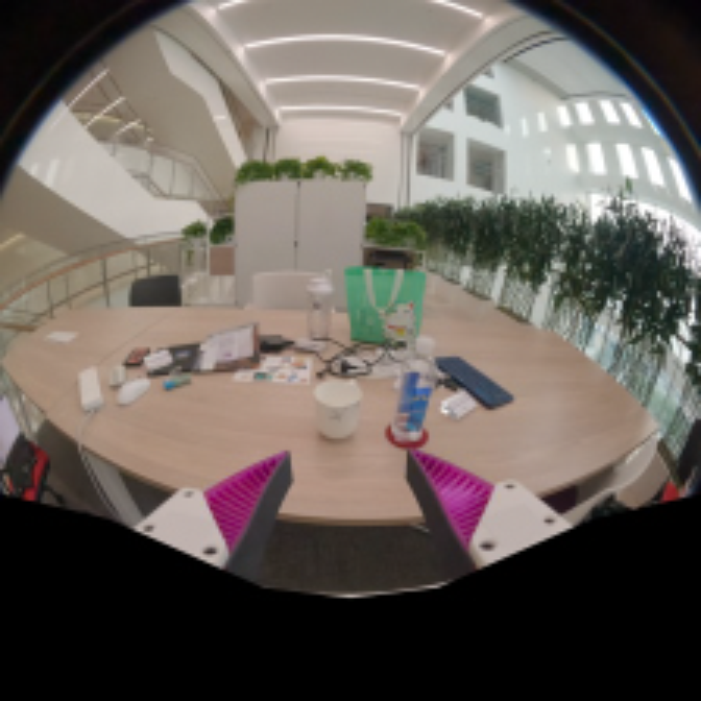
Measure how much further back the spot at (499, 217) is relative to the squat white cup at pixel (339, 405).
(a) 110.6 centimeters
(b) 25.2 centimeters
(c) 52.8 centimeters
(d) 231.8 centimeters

d

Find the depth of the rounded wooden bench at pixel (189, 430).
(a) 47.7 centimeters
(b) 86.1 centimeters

a

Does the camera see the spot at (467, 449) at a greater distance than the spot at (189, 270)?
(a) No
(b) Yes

a

